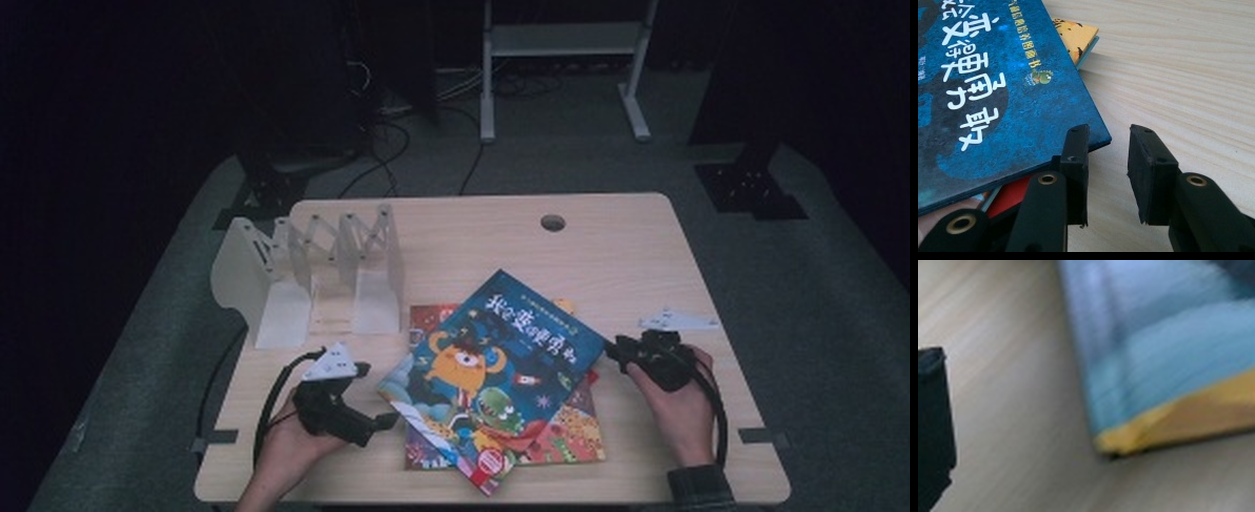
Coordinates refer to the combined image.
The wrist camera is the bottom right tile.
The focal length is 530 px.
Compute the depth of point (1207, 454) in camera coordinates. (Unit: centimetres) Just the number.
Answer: 14.4
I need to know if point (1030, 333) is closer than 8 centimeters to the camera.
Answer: No
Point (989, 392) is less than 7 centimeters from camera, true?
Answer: No
